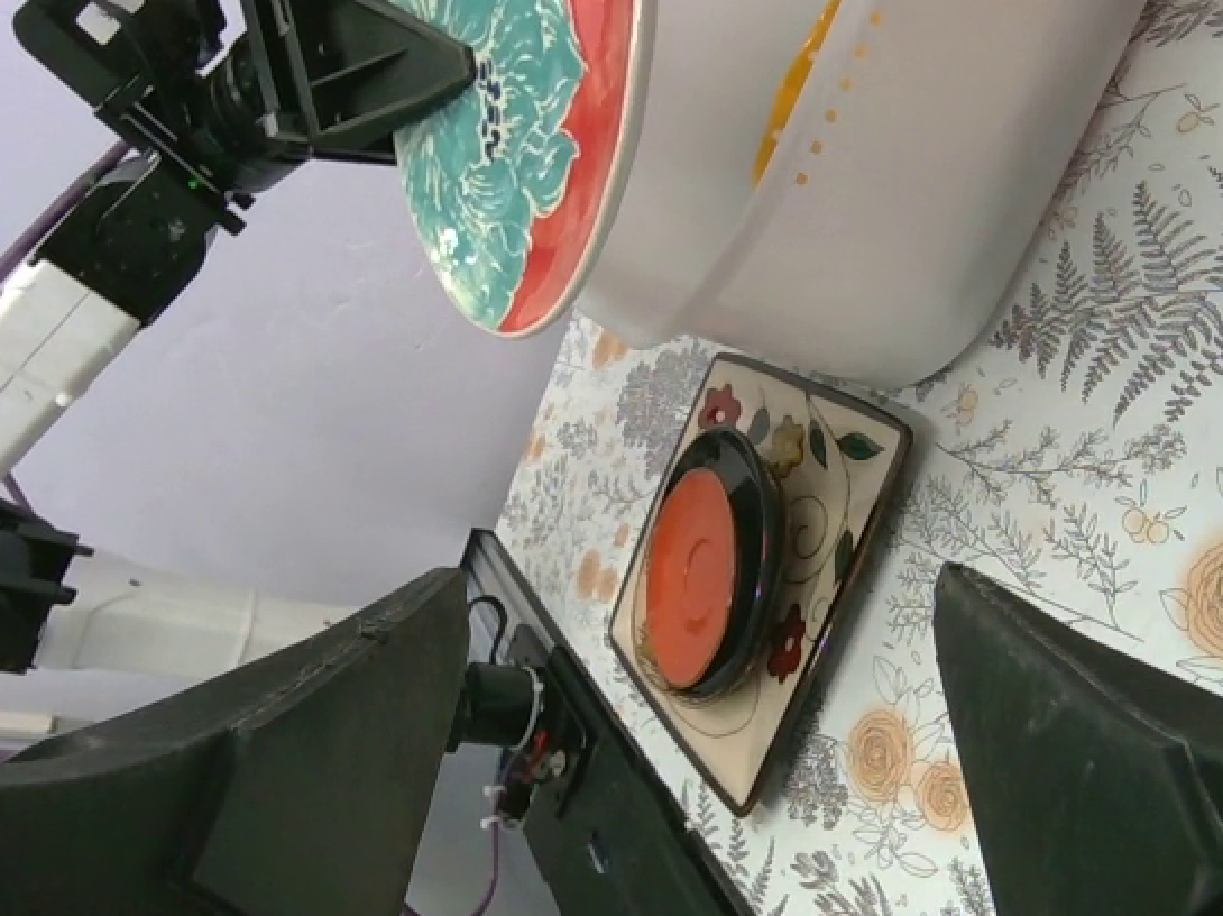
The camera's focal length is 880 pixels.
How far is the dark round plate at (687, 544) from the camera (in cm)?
46.6
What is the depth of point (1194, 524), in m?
0.298
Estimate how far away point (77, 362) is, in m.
0.448
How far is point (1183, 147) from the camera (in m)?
0.341
